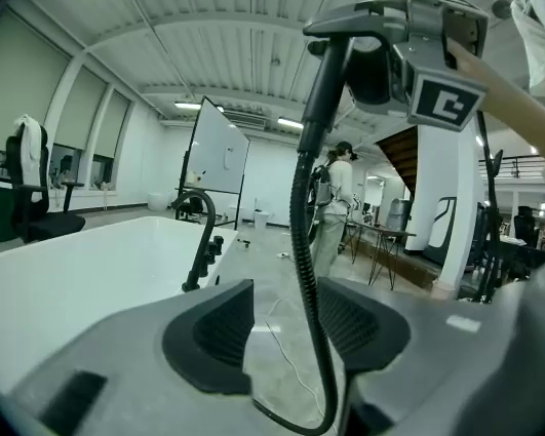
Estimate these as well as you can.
Which is the more faraway one, the point at (411, 203) or the whiteboard at (220, 156)? Tell me briefly. -> the point at (411, 203)
Check the photo: how much farther is the point at (381, 162) than the point at (320, 270)? Answer in centimetres. Roughly is fine. Tell me briefly. -> Roughly 271 cm farther from the camera.
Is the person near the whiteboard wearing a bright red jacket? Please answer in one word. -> No
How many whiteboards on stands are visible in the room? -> There is one whiteboard on a stand.
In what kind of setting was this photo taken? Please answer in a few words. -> A large indoor workspace
